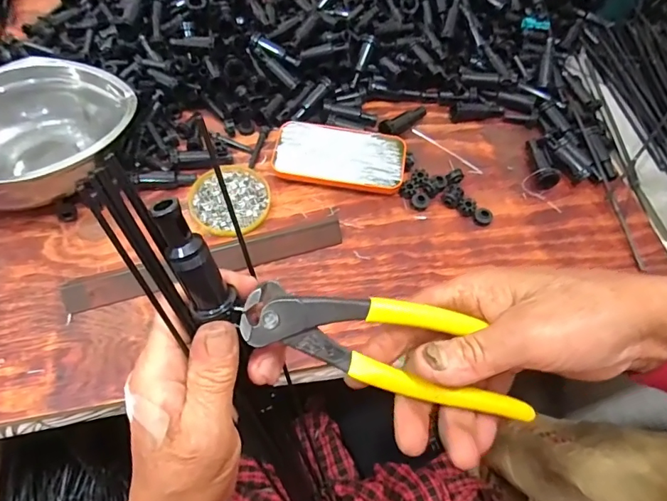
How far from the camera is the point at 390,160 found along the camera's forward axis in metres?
0.53

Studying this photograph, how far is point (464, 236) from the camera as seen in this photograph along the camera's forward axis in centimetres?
49.5

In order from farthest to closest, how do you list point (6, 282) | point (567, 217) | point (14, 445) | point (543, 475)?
point (14, 445) > point (543, 475) > point (567, 217) > point (6, 282)

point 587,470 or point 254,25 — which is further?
point 587,470

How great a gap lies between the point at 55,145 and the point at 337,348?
470 millimetres

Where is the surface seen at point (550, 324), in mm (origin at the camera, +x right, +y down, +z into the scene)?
(98, 34, 213)

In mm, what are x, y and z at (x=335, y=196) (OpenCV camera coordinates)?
(3, -59, 517)

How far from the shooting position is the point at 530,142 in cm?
56.1

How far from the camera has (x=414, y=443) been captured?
9.40 inches

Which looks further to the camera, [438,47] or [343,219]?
[438,47]

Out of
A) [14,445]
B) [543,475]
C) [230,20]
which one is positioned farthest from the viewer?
[14,445]

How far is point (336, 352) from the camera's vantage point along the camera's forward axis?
24.4 cm

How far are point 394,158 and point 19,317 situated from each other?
40.6 cm

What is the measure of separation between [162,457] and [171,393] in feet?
0.09

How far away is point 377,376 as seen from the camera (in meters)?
0.25

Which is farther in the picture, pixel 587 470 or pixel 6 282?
pixel 587 470

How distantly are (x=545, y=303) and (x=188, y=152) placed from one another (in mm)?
423

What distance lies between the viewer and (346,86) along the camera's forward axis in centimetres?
58.6

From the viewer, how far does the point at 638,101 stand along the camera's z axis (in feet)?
2.01

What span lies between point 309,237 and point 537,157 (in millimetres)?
289

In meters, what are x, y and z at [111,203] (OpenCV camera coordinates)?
(-0.092, -0.020, 0.194)

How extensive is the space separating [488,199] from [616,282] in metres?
0.32

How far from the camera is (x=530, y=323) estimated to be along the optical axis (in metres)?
0.22
